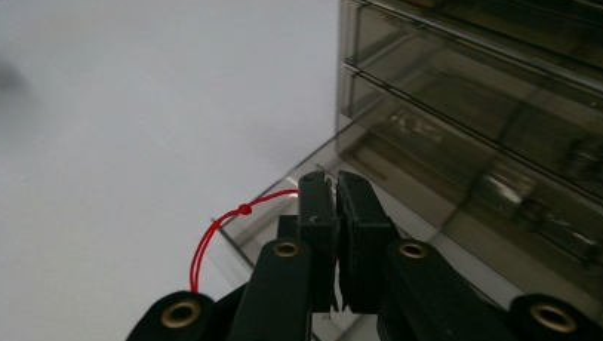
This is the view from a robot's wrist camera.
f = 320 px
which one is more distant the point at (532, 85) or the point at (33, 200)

The point at (33, 200).

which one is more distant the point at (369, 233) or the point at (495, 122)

The point at (495, 122).

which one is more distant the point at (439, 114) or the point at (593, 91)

The point at (439, 114).

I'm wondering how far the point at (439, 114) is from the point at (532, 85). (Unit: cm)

~3.7 centimeters.

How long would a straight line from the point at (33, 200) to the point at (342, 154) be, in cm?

~20.6 centimeters.

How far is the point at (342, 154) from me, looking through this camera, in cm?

~21.0 centimeters.

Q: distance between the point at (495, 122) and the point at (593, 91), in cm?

~3.0 centimeters.

